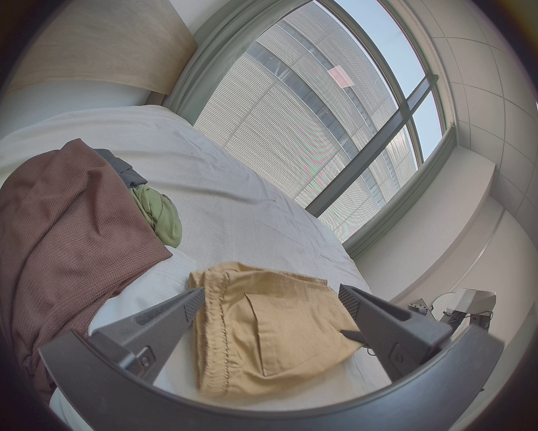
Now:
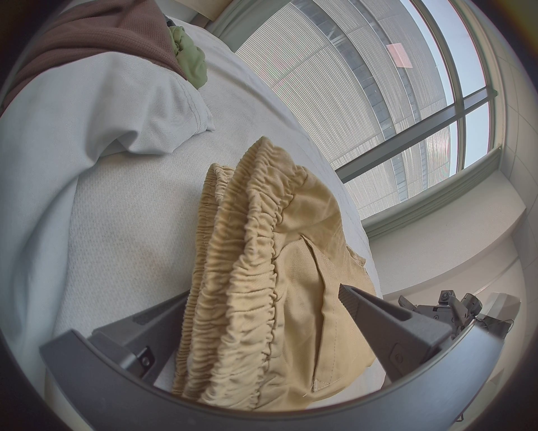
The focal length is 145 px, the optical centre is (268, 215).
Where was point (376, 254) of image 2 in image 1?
[367, 267]
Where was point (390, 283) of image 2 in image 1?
[389, 290]
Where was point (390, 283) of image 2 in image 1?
[389, 289]
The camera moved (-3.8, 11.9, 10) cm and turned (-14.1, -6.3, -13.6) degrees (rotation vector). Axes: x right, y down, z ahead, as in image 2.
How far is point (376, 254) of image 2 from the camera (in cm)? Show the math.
Match in image 1: (367, 267)
Lens distortion: too large to triangulate
Estimated depth ≈ 158.9 cm
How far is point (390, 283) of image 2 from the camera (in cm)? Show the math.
Match in image 1: (389, 289)
Lens distortion: too large to triangulate
Estimated depth ≈ 132.1 cm
